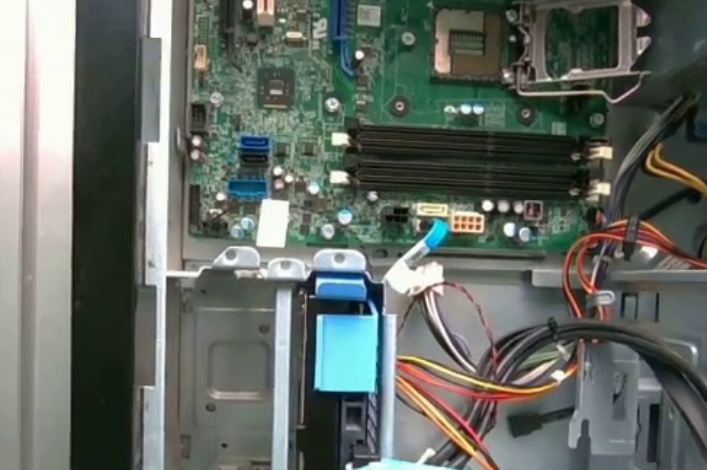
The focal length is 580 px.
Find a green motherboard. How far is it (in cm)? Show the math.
Pixel: (312, 86)
Endpoints: (191, 88), (603, 100)
Apparent size = √((603 - 191)² + (100 - 88)²) = 412 px
Physical size ≈ 24.2 cm
Depth = focal length · physical size / apparent size = 580 · 24.2 / 412 = 34.1 cm
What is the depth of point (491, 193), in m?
0.334
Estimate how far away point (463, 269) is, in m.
0.352
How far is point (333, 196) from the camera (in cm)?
33.1
